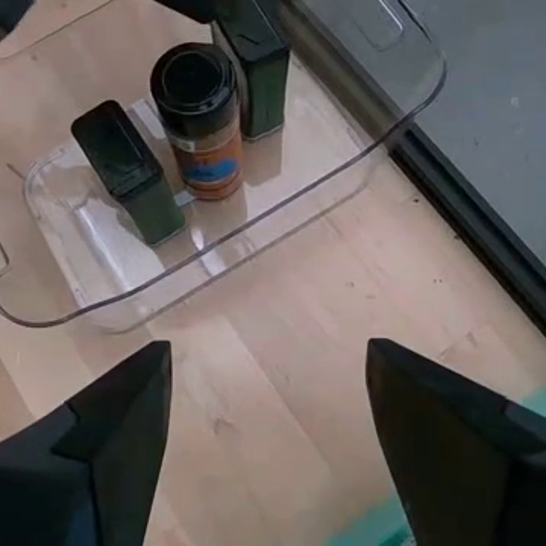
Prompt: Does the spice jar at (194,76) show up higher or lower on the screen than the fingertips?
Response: higher

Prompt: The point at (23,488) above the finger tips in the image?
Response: no

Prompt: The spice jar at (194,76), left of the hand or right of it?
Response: left

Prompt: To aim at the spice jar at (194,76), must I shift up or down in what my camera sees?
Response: up

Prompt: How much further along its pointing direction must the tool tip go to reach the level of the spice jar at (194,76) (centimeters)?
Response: 17.0 centimetres

